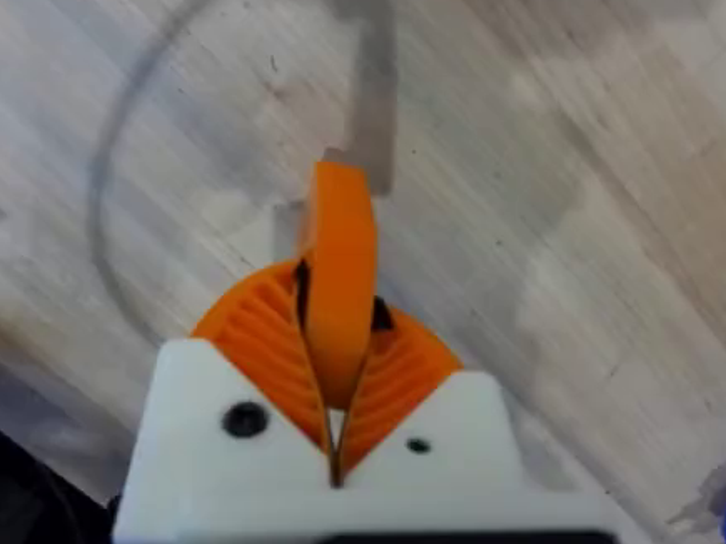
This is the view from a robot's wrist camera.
Give me the range from the camera to the small orange ribbed wedge located at (x=342, y=284). Give it in inches. Answer: About 7.0 inches
Which has the larger distance to the camera, the point at (x=603, y=538) or the point at (x=478, y=466)? Answer: The point at (x=478, y=466)
How much is the distance from the point at (x=378, y=184) to the small orange ribbed wedge located at (x=342, y=284), in inches? Answer: About 3.4 inches
Compute the depth of the point at (x=388, y=232) in camera coordinates. Give it in inches. Answer: About 10.4 inches
Next: the point at (x=25, y=511) or the point at (x=309, y=423), which is closer to the camera? Answer: The point at (x=309, y=423)
Now determine: the point at (x=456, y=387) or the point at (x=378, y=184), which is farther from the camera? Answer: The point at (x=378, y=184)
